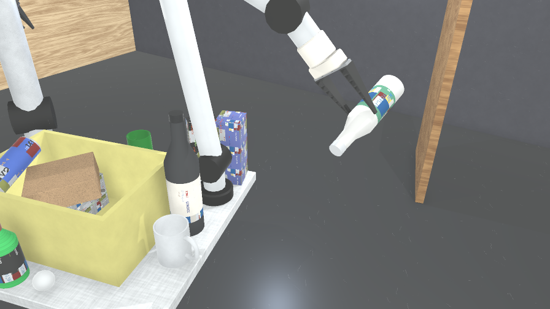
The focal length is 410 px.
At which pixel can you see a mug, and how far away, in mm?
[174,245], 852 mm

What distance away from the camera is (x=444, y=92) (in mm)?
1819

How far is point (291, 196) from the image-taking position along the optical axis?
84.79 inches

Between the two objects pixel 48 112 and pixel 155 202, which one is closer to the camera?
pixel 155 202

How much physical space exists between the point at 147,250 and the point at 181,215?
0.115 meters

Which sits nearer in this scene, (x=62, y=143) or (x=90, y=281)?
(x=90, y=281)

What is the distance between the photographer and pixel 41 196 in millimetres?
859

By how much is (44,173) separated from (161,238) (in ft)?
1.043

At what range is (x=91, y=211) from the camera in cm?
101.3

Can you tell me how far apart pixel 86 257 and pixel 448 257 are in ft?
4.920

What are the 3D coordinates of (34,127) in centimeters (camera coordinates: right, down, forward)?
(-62.5, -6.9, 106.9)

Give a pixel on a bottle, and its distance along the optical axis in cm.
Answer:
(365,116), 85.0 cm

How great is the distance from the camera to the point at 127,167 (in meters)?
1.017

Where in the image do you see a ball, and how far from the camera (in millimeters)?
[43, 280], 804 millimeters

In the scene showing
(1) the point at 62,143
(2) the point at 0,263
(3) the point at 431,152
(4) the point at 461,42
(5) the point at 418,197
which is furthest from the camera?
(5) the point at 418,197

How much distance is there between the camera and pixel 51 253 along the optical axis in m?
0.852

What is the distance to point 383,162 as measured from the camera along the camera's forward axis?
2.467 metres

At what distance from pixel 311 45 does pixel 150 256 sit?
0.569 m

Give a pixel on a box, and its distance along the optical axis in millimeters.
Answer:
(64, 181), 886 millimeters

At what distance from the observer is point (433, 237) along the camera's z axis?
1894 millimetres

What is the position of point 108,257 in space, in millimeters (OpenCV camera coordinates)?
(-321, 200, 797)
